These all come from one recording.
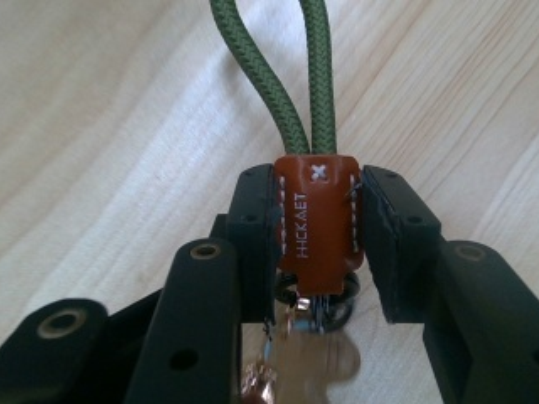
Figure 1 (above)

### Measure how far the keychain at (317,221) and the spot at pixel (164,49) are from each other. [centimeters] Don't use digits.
nine centimetres

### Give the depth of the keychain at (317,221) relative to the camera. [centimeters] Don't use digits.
ten centimetres

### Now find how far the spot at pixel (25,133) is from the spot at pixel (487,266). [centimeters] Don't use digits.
fifteen centimetres

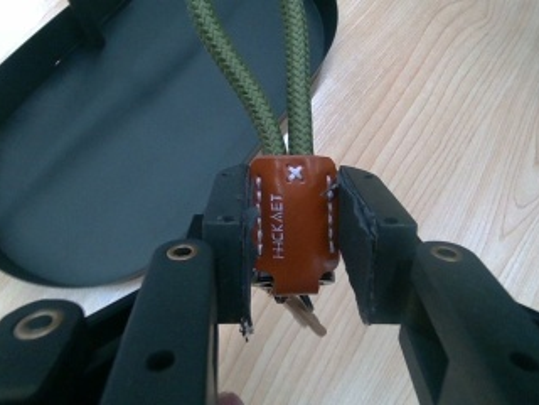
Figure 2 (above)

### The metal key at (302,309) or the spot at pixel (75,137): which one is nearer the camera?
the metal key at (302,309)

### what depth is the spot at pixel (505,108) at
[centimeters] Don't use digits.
thirty centimetres

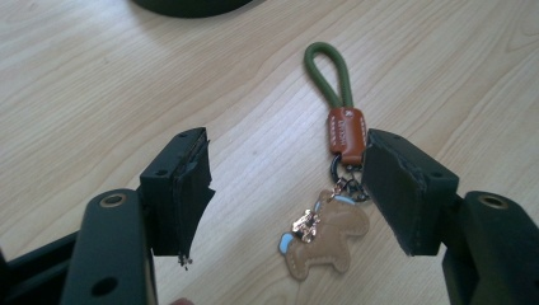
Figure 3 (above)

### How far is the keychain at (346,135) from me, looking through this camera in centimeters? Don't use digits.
nineteen centimetres

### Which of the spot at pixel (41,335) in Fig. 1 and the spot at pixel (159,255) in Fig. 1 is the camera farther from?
the spot at pixel (159,255) in Fig. 1

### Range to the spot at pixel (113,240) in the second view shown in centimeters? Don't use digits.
twenty-four centimetres

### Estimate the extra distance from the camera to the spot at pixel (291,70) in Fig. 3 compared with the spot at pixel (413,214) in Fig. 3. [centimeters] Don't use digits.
fourteen centimetres

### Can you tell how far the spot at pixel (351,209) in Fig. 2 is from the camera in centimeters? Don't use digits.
nine centimetres

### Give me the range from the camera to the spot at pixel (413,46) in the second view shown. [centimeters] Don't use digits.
thirty centimetres

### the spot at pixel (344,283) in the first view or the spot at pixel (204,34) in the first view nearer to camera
the spot at pixel (344,283) in the first view

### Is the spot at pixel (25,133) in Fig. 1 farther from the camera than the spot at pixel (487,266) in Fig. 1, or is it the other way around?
the spot at pixel (25,133) in Fig. 1

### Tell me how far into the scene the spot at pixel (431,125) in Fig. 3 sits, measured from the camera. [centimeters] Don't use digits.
twenty-one centimetres

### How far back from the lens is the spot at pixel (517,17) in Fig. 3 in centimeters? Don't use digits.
twenty-five centimetres

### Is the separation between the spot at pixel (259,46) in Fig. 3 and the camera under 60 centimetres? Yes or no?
yes

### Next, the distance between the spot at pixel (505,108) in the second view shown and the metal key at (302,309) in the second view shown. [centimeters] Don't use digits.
twenty-eight centimetres

